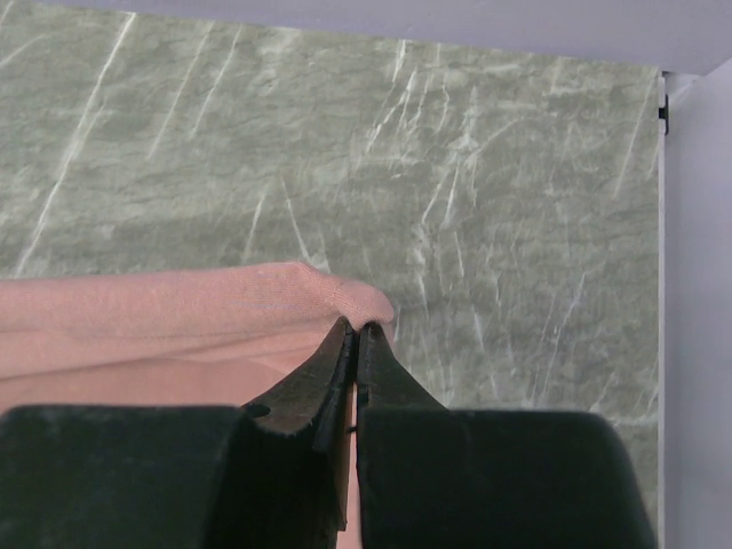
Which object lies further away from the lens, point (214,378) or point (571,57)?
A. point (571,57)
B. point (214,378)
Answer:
A
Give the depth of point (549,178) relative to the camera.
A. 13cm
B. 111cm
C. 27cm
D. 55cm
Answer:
C
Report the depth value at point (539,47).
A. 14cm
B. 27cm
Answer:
B
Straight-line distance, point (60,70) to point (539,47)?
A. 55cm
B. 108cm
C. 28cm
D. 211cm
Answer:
C
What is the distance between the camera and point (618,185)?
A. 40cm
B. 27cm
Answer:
B
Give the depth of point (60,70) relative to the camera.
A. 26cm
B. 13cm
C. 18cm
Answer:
A
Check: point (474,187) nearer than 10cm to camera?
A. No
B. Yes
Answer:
A
